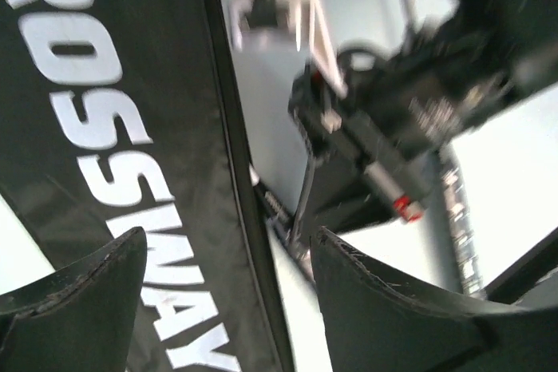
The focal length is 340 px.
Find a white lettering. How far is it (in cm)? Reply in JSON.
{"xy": [50, 29], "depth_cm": 21.8}
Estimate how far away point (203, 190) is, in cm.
25.6
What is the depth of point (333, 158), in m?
0.210
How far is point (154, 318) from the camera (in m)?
0.258
